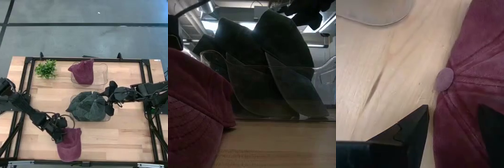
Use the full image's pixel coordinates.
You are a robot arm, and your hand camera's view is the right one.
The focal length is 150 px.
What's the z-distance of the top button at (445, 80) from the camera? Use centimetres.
About 10.9 cm.
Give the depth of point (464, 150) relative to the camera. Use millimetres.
About 102 mm.
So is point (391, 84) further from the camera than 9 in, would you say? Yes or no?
No.
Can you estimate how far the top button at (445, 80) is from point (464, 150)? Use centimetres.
About 5.1 cm.
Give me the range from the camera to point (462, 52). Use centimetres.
About 11.3 cm.
